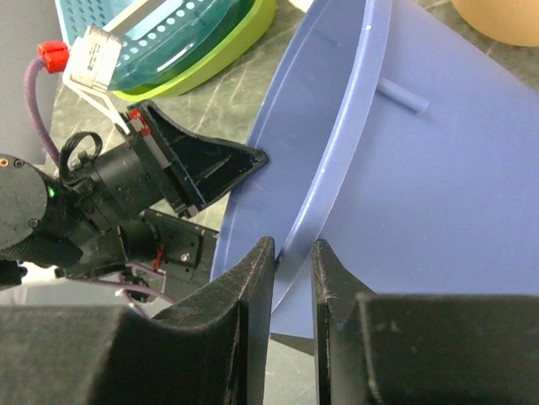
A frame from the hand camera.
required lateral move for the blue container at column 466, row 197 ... right
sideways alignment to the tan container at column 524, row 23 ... 20.8 cm to the right
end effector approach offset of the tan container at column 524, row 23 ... 26.7 cm
